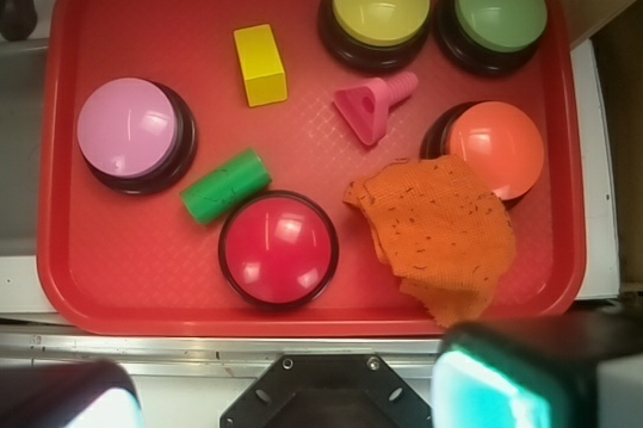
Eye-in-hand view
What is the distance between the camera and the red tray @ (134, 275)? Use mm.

303 millimetres

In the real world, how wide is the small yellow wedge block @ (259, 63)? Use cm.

3.2 centimetres

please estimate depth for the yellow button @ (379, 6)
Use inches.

10.8 inches

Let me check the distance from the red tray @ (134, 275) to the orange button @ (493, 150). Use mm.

282 millimetres

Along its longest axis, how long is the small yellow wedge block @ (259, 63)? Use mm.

59 millimetres

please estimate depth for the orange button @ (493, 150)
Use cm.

27.3 centimetres

